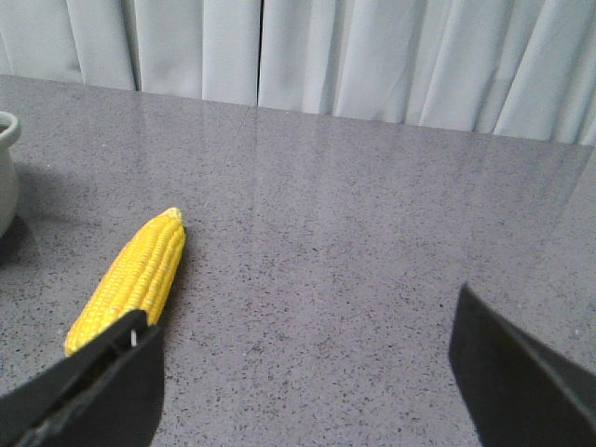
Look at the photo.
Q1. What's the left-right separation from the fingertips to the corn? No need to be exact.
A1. 12 cm to the left

